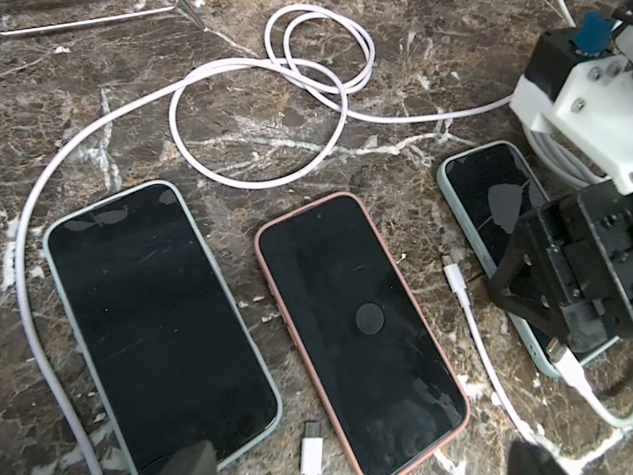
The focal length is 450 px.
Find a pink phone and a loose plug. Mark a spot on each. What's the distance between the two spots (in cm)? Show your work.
Pink phone: pixel (358, 338), depth ≈ 26.0 cm
Loose plug: pixel (312, 446), depth ≈ 23.7 cm
Gap across the image ≈ 5.3 cm
Depth gap = 26.0 − 23.7 = 2.3 cm
Distance = √(gap across the image² + depth gap²) = √(5.3² + 2.3²) = 5.8 cm
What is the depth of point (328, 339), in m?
0.256
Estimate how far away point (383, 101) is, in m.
0.344
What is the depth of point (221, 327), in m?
0.245
